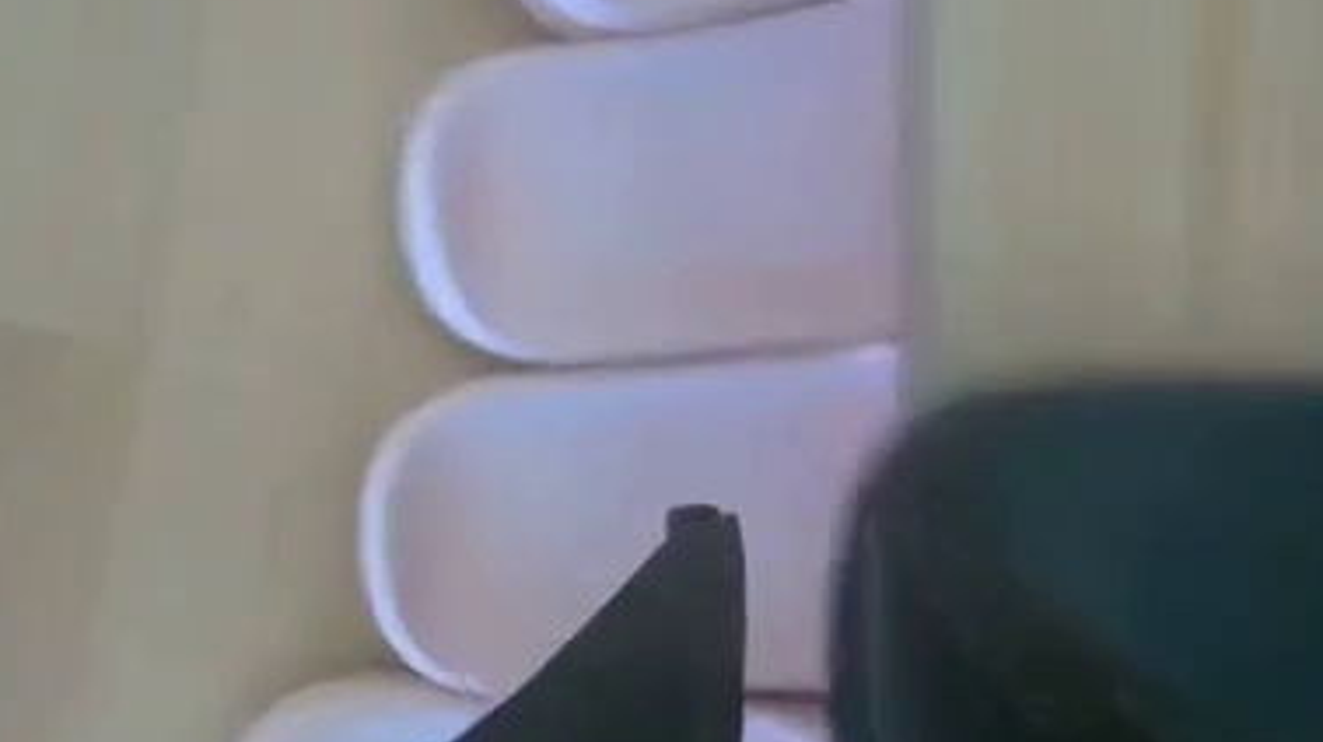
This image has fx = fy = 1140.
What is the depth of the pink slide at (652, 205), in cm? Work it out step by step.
Actual size ~ 7.9 cm
Edge pixels: (640, 44), (665, 355)
Size in pixels = sqrt((665 - 640)**2 + (355 - 44)**2) = 312 px
Depth = focal length * actual size / size in pixels = 1140 * 7.9 / 312 = 28.9 cm
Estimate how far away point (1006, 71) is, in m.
0.183
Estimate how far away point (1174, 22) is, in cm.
19.1
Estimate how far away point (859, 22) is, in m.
0.302
